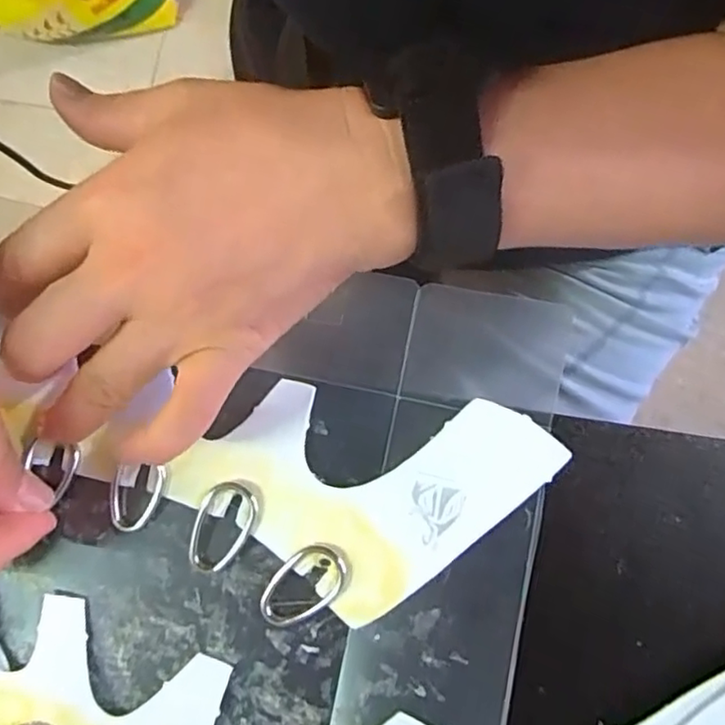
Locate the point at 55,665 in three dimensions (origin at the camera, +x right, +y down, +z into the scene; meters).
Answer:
(-0.105, 0.104, 0.215)

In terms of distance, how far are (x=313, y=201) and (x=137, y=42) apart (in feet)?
3.642

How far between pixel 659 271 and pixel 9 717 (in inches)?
14.45

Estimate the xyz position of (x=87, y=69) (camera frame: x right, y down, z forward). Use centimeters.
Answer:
(-49.5, -52.6, 112.9)

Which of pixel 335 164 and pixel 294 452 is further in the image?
pixel 294 452

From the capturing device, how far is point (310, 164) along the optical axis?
0.564 ft

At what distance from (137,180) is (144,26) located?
1.065 m

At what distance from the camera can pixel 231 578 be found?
222mm

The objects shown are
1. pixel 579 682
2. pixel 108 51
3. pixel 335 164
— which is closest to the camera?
pixel 335 164

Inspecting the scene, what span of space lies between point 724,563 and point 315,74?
261 mm

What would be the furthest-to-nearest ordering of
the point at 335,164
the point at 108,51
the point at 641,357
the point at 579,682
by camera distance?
the point at 108,51, the point at 641,357, the point at 579,682, the point at 335,164

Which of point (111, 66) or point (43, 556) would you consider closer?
point (43, 556)

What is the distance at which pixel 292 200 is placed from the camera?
174mm

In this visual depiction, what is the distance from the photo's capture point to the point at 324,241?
7.09 inches

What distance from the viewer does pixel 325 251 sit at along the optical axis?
0.182 metres

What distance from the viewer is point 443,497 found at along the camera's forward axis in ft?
0.712

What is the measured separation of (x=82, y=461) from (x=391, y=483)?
0.369 ft

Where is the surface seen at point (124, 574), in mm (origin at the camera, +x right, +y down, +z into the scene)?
(-85, 76, 224)

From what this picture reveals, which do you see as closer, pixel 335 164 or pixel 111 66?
pixel 335 164

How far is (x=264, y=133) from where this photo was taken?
174 mm

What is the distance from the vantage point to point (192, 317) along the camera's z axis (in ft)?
0.599

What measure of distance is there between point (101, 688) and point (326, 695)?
3.06 inches

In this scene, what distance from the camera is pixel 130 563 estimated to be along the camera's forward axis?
8.82 inches
